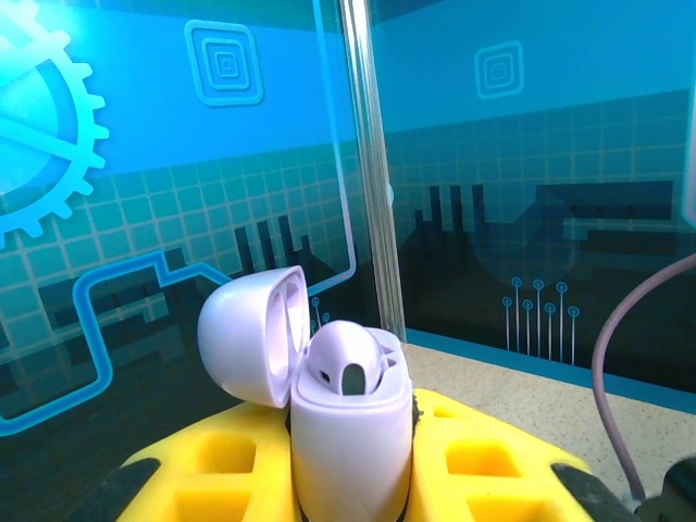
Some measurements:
How wide must the gripper open to fit around the pale earbud?
Answer:
12 millimetres.
Checking: how far is the lid at <255, 320> from the pale earbud at <344, 358>?
Answer:
15 millimetres.
